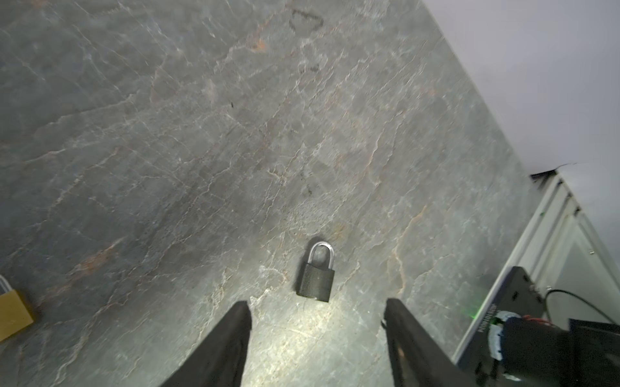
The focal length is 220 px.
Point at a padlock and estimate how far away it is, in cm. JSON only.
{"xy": [317, 278], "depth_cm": 20.6}
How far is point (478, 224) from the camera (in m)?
0.307
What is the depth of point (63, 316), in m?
0.152
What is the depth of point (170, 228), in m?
0.183
